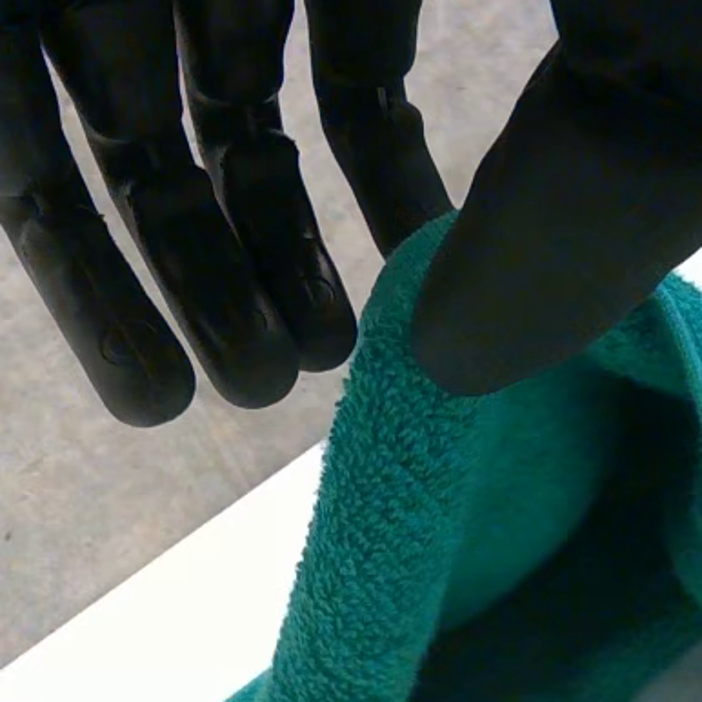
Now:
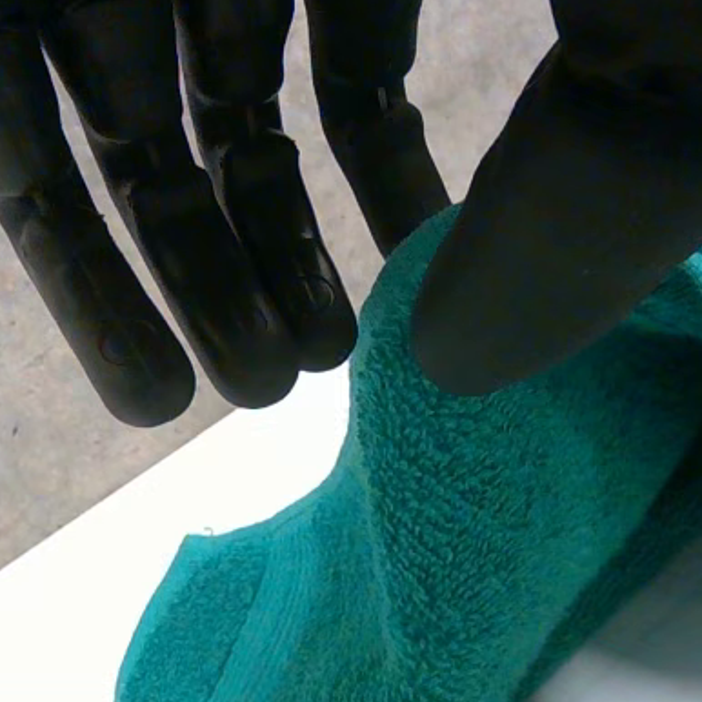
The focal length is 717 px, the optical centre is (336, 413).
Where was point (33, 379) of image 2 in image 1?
[27, 485]
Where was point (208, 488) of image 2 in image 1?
[199, 593]
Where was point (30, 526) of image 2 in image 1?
[21, 631]
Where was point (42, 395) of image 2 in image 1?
[36, 501]
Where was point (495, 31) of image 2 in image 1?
[466, 143]
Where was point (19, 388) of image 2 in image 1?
[13, 494]
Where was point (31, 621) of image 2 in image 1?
out of view
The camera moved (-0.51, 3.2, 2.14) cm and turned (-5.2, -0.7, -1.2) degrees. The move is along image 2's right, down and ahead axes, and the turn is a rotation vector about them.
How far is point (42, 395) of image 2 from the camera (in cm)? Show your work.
Match in image 1: (36, 501)
Lens distortion: small
Corrected for the turn = (36, 501) rotated by (5.2, 0.7, 1.2) degrees = (47, 429)
Disparity in y = 429 - 395 = 34 px
Pixels from centre = 429 - 413 = 16 px
Depth = (focal length * move down - pixels from centre * move ahead) / disparity = (717 * 3.2 - 16 * 2.14) / 34 = (2294.4 - 34.24) / 34 = 2260.16 / 34 = 66.5 cm
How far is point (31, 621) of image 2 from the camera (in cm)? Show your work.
Match in image 1: out of view, so can't triangulate
Depth: about 53.5 cm
